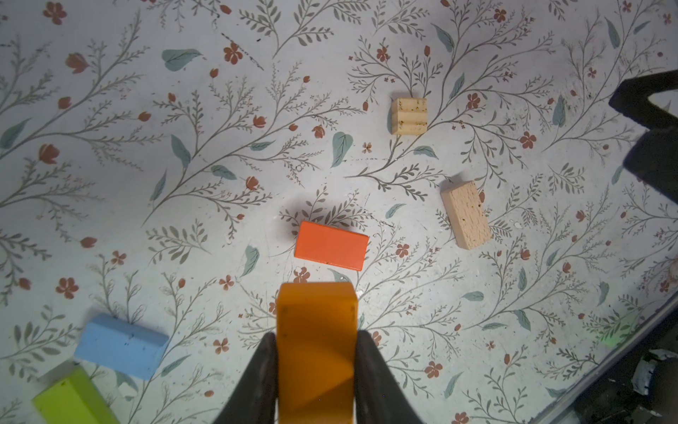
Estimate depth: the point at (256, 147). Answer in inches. Around 8.7 inches
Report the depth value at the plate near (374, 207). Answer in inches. Not in view
